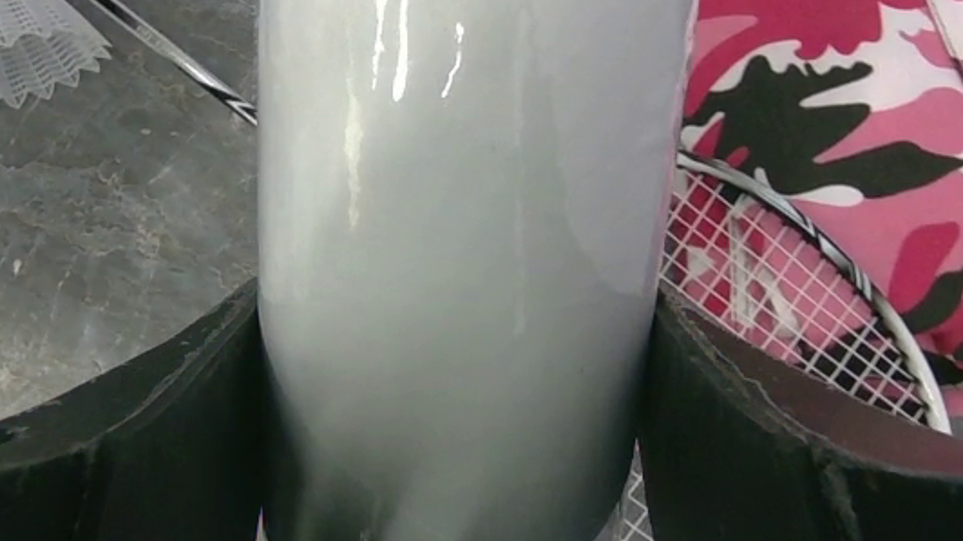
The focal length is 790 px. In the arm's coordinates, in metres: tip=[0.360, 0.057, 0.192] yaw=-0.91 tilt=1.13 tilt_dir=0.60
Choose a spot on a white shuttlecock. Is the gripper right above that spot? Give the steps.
White shuttlecock: pixel (19, 46)
Going straight down, the gripper lands at: (456, 291)
Offset right in the picture ~ -0.146 m
Offset up in the picture ~ 0.104 m
Picture right, in the arm's axes = (cos(yaw), sin(yaw)) = (cos(-0.91), sin(-0.91)) = (0.614, -0.790)
Picture up, in the arm's axes = (-sin(yaw), cos(yaw)) = (0.790, 0.614)
Move = offset right * picture right + offset up * picture up = -0.146 * (0.614, -0.790) + 0.104 * (0.790, 0.614) = (-0.007, 0.179) m
New position = tip + move = (0.360, 0.057) + (-0.007, 0.179) = (0.353, 0.236) m
Distance to move = sqrt((-0.007)**2 + 0.179**2) = 0.179 m
Lined up (within 0.02 m)? 0.179 >= 0.02, so no
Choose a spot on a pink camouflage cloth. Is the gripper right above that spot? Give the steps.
Pink camouflage cloth: pixel (940, 78)
Going straight down, the gripper lands at: (456, 291)
Offset right in the picture ~ 0.232 m
Offset up in the picture ~ 0.114 m
Picture right, in the arm's axes = (cos(yaw), sin(yaw)) = (cos(-0.91), sin(-0.91)) = (0.614, -0.790)
Picture up, in the arm's axes = (-sin(yaw), cos(yaw)) = (0.790, 0.614)
Move = offset right * picture right + offset up * picture up = 0.232 * (0.614, -0.790) + 0.114 * (0.790, 0.614) = (0.233, -0.113) m
New position = tip + move = (0.360, 0.057) + (0.233, -0.113) = (0.593, -0.056) m
Distance to move = sqrt(0.233**2 + (-0.113)**2) = 0.259 m
Lined up (within 0.02 m)? 0.259 >= 0.02, so no
